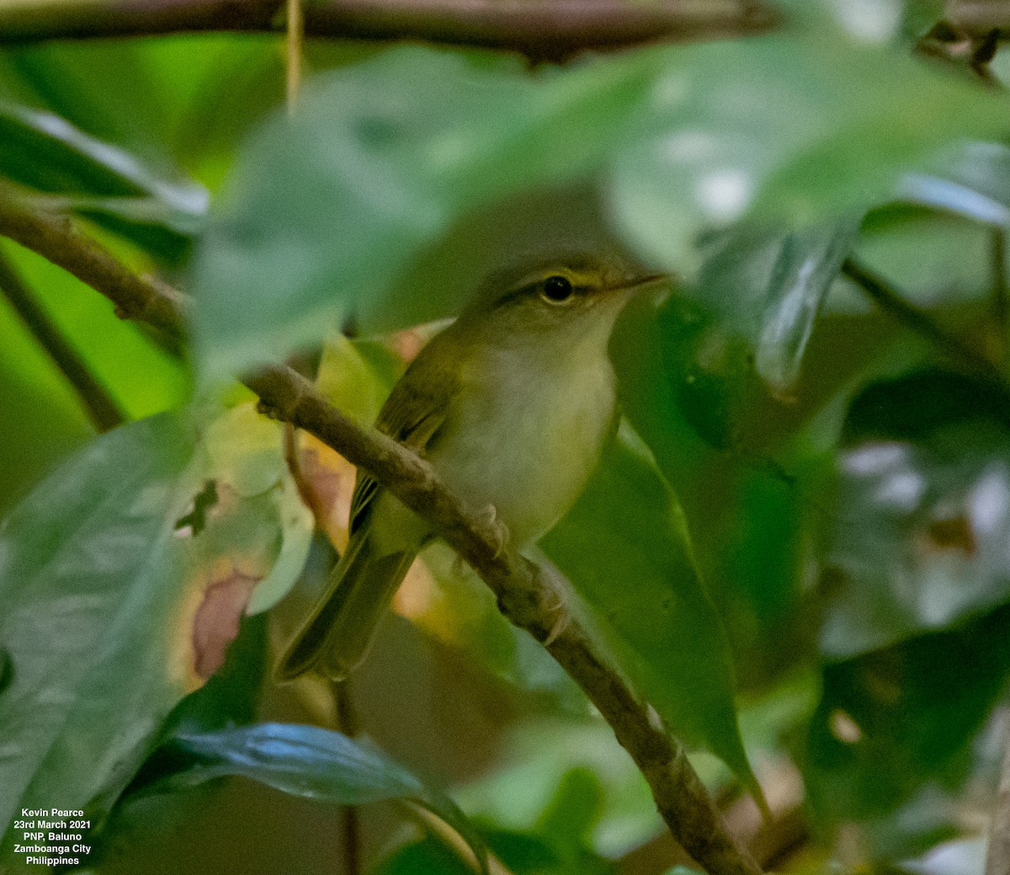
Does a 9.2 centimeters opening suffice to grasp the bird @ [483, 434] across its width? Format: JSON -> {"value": true}
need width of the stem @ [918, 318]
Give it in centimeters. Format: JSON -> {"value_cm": 0.4}
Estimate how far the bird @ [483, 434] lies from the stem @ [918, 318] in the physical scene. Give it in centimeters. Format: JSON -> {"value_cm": 8.1}
